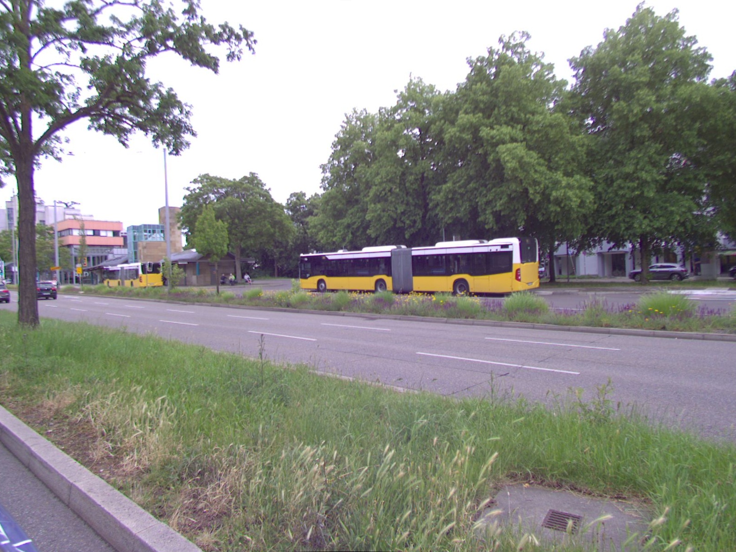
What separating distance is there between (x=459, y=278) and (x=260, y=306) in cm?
1098

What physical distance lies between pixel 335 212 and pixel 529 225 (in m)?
16.7

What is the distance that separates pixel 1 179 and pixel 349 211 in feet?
81.1

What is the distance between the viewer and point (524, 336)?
11643mm

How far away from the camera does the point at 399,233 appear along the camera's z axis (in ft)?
114

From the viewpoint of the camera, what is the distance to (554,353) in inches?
352

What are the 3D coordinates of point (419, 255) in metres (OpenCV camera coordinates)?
(3.06, -1.17, 27.54)

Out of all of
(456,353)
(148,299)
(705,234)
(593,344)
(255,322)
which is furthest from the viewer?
(148,299)

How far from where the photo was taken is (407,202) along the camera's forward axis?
108 feet

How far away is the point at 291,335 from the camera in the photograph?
40.7 ft

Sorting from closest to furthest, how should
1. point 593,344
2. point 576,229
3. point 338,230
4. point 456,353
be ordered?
point 456,353
point 593,344
point 576,229
point 338,230

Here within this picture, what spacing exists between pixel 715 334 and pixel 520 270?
12744 mm

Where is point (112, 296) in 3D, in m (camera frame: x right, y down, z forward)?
(-21.83, 1.72, 38.35)

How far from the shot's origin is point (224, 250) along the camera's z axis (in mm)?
28240

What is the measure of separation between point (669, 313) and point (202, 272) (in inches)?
2036

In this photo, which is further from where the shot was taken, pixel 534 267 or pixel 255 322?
pixel 534 267

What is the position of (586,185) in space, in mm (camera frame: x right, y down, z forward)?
(11558, -4691, 24881)

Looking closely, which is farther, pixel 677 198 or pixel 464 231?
pixel 464 231

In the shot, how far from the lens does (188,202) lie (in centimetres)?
4937

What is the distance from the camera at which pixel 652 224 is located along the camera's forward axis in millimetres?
25690

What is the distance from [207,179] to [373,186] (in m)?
26.8

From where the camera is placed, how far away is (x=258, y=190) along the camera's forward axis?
50.5 meters
